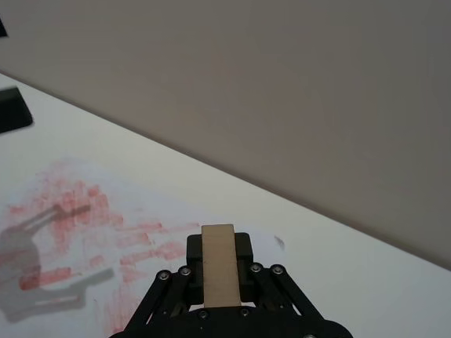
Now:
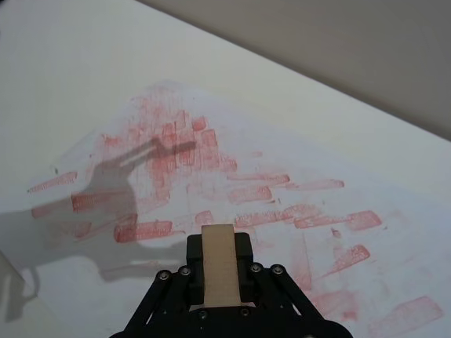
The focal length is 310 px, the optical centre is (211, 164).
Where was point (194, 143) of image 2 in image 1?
[89, 206]
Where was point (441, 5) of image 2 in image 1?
[239, 112]
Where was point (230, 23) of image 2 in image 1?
[118, 114]
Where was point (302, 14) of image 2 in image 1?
[166, 111]
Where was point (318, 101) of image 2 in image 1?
[182, 170]
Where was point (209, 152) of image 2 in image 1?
[101, 212]
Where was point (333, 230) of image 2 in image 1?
hidden
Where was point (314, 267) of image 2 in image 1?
hidden
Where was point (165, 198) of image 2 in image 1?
[65, 250]
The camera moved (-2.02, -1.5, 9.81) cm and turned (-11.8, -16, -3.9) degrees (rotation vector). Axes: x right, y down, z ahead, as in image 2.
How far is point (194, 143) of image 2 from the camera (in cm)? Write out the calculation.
In image 1: (89, 206)
Lens distortion: small
Without the rotation = (89, 206) rotated by (11.8, 16, 3.9) degrees = (181, 136)
Shift in x = 181 − 194 = -13 px
Pixels from centre = 181 − 211 = -30 px
Depth = (focal length × move right − pixels from centre × move ahead) ÷ shift = (310 × (-2.02) − (-30) × 9.81) ÷ (-13) = (-626.2 − (-294.3)) ÷ (-13) = -331.9 ÷ (-13) = 25.5 cm
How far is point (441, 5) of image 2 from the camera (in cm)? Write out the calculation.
In image 1: (239, 112)
Lens distortion: small
Without the rotation = (239, 112) rotated by (11.8, 16, 3.9) degrees = (342, 42)
Shift in x = 342 − 441 = -99 px
Pixels from centre = 342 − 211 = 131 px
Depth = (focal length × move right − pixels from centre × move ahead) ÷ shift = (310 × (-2.02) − 131 × 9.81) ÷ (-99) = (-626.2 − 1285.11) ÷ (-99) = -1911.31 ÷ (-99) = 19.3 cm
